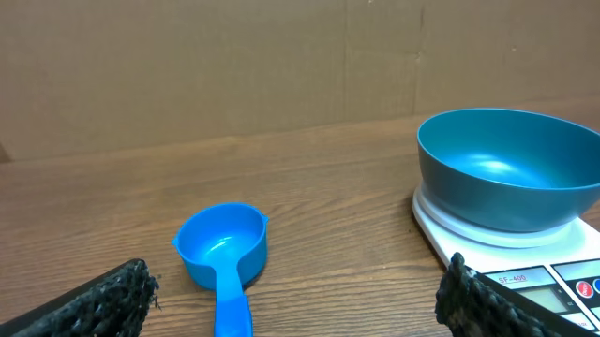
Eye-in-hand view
Sharing only one half of the picture, left or right, which half would mostly show the white scale seen at [542, 262]?
A. right
B. left
=> A.
If the image were cropped to keep only x < width / 2, would the blue bowl seen at [509, 160] be cut out?
A. yes
B. no
=> A.
